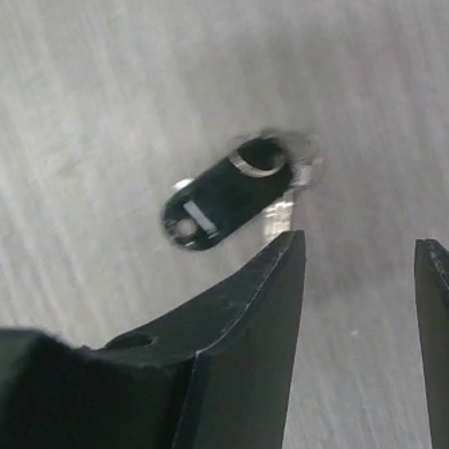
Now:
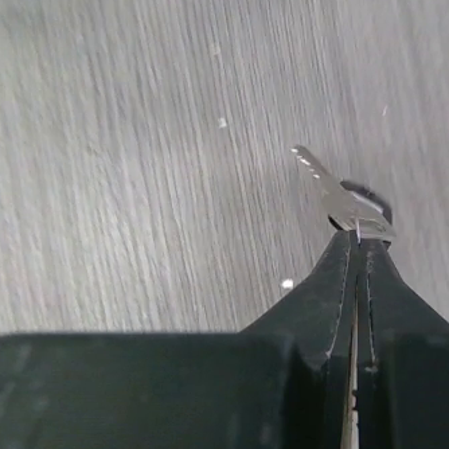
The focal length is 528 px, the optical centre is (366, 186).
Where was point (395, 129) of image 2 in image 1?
out of view
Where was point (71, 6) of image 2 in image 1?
out of view
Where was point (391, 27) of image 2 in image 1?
out of view
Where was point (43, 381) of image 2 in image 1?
on the gripper
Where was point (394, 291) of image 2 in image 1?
on the gripper
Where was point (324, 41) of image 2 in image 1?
out of view
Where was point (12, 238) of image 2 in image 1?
out of view
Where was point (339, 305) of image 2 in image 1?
on the gripper
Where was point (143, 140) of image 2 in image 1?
out of view
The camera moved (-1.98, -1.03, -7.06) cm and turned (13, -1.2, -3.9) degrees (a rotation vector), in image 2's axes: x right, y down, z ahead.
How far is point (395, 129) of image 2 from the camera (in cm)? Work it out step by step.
Match in image 1: out of view, so can't triangulate
Depth by eye ≈ 26.2 cm
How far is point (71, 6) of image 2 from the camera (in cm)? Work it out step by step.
Match in image 1: out of view, so can't triangulate
Depth by eye ≈ 23.1 cm
